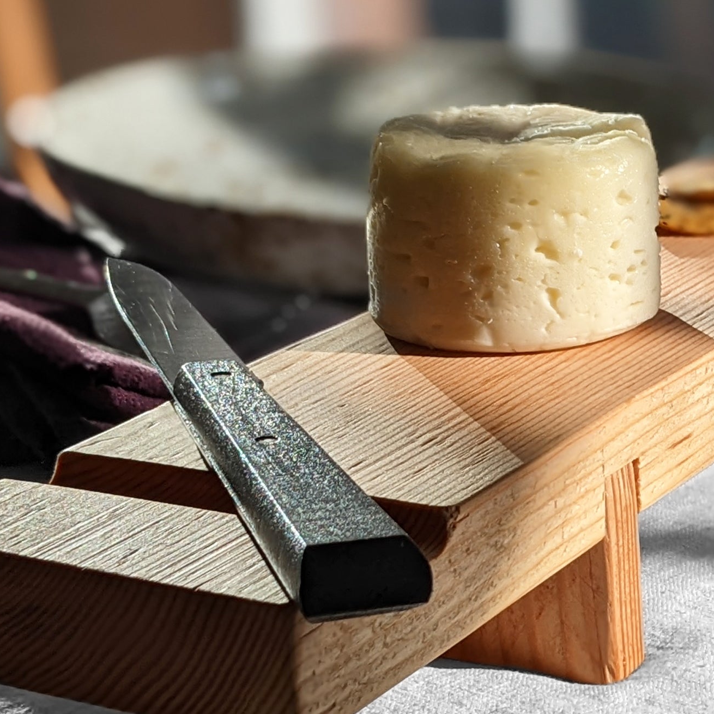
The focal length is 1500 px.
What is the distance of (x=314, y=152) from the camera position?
1038mm

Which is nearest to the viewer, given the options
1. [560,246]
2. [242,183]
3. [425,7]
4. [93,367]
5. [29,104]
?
[560,246]

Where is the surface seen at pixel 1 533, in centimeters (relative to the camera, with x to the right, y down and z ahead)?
(-10, 5, 40)

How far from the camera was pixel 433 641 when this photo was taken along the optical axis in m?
0.39

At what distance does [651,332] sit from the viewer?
1.76ft

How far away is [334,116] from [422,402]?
654mm

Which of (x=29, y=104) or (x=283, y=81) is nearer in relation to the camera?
(x=283, y=81)

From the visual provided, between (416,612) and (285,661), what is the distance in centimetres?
5

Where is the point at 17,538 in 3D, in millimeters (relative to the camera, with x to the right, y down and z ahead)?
(-90, 48, 395)

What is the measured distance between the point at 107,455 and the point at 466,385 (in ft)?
0.39

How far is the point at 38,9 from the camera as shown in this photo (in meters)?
2.66

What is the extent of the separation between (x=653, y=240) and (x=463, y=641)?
0.50 feet

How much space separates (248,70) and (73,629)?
0.79 meters

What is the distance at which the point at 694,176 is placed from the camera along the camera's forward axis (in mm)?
751

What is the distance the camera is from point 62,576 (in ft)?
1.24

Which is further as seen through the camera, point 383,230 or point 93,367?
point 93,367

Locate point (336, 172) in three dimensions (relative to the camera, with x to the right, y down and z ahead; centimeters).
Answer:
(-1, -12, 100)

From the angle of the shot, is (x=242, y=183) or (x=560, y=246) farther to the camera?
(x=242, y=183)

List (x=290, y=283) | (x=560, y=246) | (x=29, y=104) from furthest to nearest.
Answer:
1. (x=29, y=104)
2. (x=290, y=283)
3. (x=560, y=246)

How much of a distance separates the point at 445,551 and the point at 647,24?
2757 millimetres

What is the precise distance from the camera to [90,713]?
48 centimetres

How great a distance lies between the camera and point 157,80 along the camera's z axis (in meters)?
1.09

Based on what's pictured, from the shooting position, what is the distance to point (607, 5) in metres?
2.96
